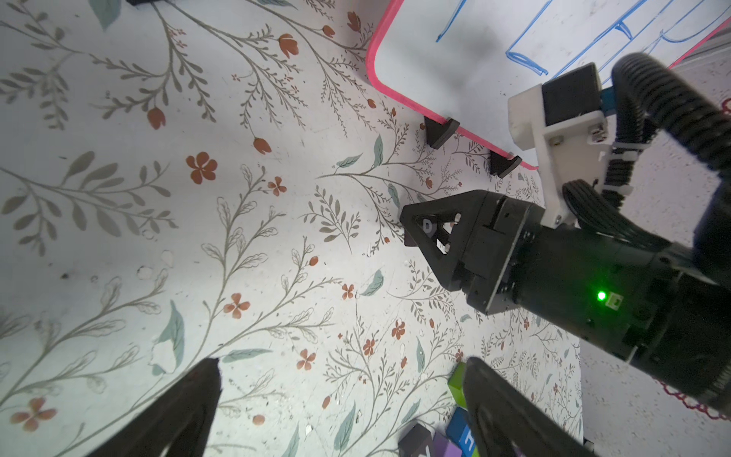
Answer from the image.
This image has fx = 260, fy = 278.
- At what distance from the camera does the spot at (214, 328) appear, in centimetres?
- It's roughly 15.0 centimetres from the lens.
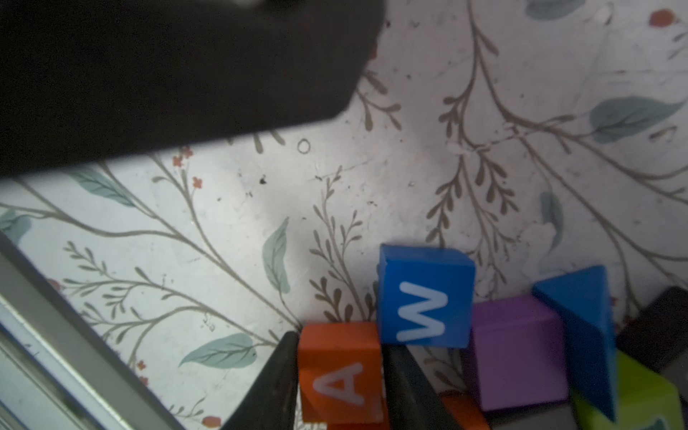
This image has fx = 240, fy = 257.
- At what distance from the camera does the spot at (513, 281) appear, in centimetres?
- It's roughly 9.5 centimetres from the lens.
